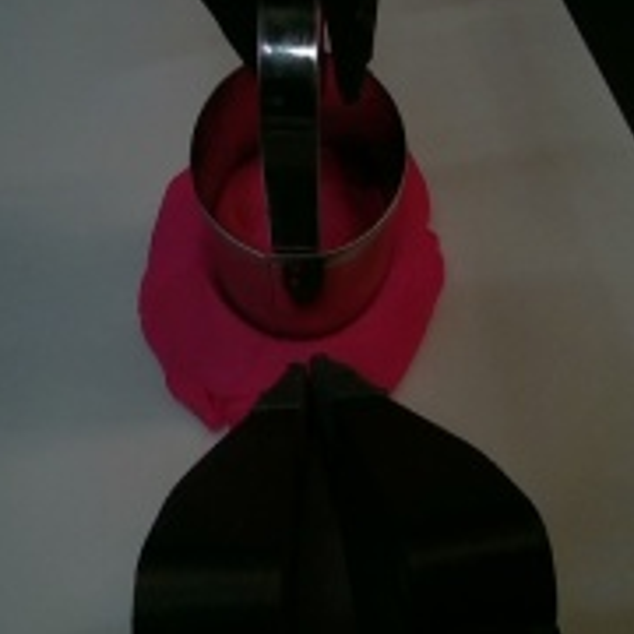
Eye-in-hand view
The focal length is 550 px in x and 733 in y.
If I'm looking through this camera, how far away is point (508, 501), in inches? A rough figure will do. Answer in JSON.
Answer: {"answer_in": 3}
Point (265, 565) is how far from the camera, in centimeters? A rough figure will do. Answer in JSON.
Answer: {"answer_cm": 7}
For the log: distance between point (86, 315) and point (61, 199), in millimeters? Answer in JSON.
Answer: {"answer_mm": 36}
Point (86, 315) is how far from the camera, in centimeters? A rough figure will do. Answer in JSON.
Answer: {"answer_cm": 15}
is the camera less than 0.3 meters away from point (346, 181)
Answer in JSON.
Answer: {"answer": true}
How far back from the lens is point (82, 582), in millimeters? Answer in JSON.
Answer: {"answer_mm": 124}
